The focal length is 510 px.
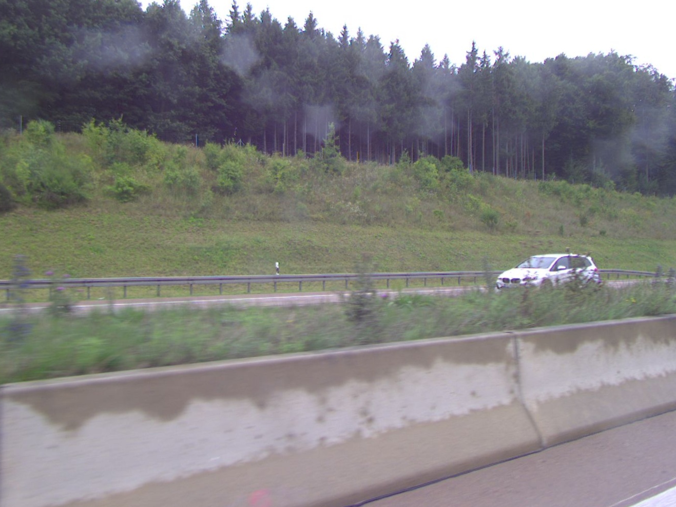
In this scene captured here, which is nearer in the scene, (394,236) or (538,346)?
(538,346)

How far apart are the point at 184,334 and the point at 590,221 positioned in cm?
6602

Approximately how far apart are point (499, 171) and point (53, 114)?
6262cm

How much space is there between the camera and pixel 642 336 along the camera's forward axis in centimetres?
520

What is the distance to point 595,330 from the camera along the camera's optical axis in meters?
4.79

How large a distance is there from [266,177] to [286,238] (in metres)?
9.48

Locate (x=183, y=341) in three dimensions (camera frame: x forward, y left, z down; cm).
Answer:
(278, 87, 47)

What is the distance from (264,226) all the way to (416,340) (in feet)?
102

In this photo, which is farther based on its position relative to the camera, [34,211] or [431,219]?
[431,219]

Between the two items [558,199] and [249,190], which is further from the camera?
[558,199]

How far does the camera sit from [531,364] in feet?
13.9

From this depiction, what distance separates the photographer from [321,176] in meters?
46.7

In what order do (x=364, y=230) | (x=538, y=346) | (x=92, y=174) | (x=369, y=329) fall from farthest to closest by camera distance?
(x=364, y=230) → (x=92, y=174) → (x=538, y=346) → (x=369, y=329)

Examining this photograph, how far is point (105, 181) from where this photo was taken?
106ft

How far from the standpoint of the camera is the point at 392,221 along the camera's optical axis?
138 feet

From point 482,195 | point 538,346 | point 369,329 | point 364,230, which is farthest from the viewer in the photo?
point 482,195

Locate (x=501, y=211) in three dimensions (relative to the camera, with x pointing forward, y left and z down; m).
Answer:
(55.03, -17.30, -4.36)

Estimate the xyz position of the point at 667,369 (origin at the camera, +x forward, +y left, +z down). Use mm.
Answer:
(5346, -3288, 1110)

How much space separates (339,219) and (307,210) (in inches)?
103

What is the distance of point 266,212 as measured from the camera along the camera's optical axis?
36084mm

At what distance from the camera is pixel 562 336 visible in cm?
455

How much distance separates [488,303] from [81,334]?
4047 mm

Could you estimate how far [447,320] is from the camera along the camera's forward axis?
4045 millimetres
